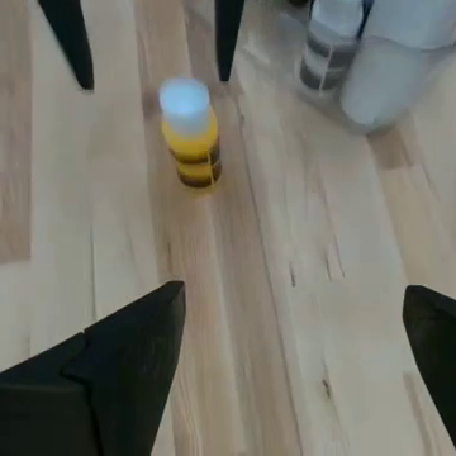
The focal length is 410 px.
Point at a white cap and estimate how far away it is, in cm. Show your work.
Pixel: (184, 93)
Endpoints: (184, 79), (184, 134)
Apparent size = 134 − 79 = 55 px
True size ≈ 3.0 cm
Distance = focal length × true size ÷ apparent size = 410 × 3.0 ÷ 55 = 22.4 cm
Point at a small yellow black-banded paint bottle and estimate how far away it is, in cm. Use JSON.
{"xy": [189, 118], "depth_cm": 22.1}
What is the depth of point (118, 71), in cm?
34.3
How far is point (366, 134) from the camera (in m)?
0.333
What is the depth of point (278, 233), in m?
0.303
